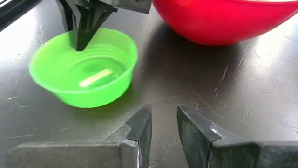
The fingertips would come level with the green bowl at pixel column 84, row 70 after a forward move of 0.11 meters.
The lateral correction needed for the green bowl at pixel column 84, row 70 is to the left.
